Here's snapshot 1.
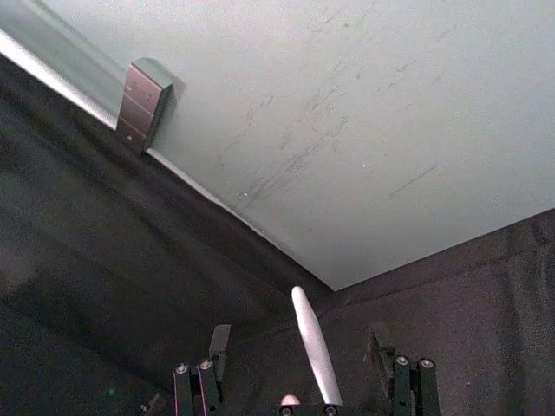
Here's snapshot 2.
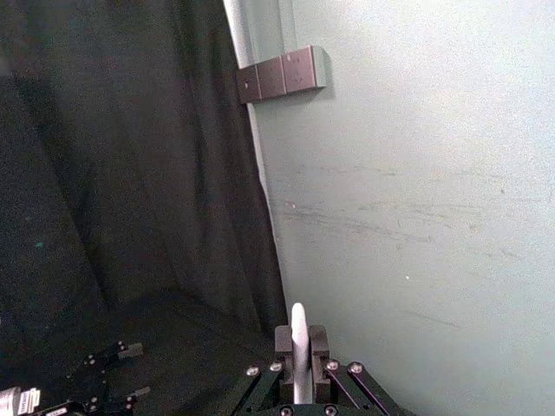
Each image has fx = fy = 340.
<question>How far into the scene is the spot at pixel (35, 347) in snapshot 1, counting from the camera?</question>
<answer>76.5 centimetres</answer>
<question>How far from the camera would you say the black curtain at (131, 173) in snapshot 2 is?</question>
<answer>85.0 centimetres</answer>
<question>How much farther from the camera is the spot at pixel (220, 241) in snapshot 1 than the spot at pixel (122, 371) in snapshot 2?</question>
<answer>31.9 centimetres</answer>
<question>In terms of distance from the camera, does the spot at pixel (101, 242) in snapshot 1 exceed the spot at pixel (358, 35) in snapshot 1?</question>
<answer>yes</answer>
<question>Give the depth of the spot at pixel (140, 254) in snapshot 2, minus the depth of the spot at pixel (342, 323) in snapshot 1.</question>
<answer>40.8 centimetres</answer>
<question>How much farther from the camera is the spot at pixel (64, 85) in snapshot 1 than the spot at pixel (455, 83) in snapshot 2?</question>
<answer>25.5 centimetres</answer>
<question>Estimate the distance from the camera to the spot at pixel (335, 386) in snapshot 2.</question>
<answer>12.1 centimetres</answer>
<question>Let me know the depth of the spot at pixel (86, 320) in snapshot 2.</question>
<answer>83.9 centimetres</answer>
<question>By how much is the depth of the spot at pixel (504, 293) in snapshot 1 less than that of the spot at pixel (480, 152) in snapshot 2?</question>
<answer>26.5 centimetres</answer>
